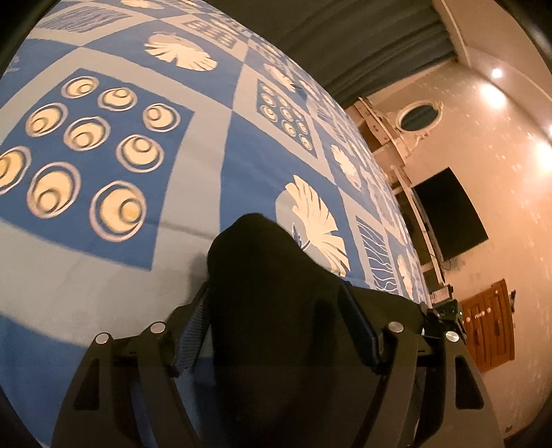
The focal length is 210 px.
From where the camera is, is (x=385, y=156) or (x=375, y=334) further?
(x=385, y=156)

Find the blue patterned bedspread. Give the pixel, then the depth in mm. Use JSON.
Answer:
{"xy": [207, 165], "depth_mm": 157}

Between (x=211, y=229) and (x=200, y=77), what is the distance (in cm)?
21.9

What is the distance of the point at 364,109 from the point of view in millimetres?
2327

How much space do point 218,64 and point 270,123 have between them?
0.15 m

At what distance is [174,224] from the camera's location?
116mm

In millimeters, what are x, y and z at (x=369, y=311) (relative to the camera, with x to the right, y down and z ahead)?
(42, 36, 83)

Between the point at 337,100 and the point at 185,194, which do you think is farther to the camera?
the point at 337,100

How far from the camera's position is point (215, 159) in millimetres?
167

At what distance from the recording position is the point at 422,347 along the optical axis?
60 mm

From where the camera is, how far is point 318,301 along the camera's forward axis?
0.11 metres

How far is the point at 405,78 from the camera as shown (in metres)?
2.15

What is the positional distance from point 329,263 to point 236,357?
0.530 ft

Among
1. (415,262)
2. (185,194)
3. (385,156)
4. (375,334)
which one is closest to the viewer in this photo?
(375,334)

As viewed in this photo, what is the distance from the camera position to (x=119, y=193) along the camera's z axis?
3.79 inches

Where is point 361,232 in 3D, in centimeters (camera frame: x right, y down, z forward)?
(14.9, 0.3, 35.2)

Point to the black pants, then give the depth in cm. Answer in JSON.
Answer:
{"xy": [269, 276], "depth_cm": 10.6}

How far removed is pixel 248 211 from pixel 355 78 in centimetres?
316.4

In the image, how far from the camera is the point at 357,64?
2.04 m
